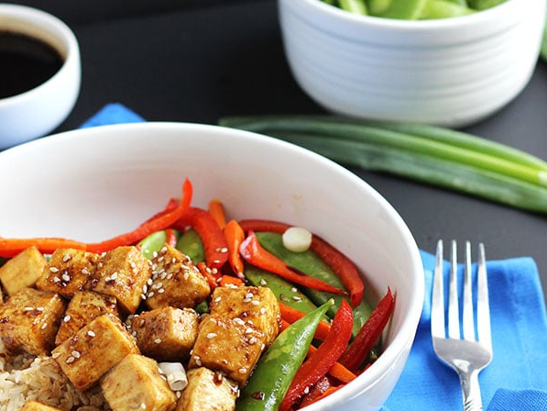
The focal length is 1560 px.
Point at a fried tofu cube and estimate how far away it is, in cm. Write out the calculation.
Position in the image: (93, 350)
Edge pixels: (63, 372), (125, 327)
Apparent size = √((125 - 63)² + (372 - 327)²) = 77 px
Physical size ≈ 2.8 cm
Distance = focal length × physical size / apparent size = 1560 × 2.8 / 77 = 56.7 cm
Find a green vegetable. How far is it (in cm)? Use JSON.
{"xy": [276, 372], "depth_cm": 58.4}
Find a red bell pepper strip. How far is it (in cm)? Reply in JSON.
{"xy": [97, 248], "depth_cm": 66.4}
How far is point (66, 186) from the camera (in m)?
0.685
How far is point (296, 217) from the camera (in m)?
0.671
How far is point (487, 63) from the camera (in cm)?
77.7
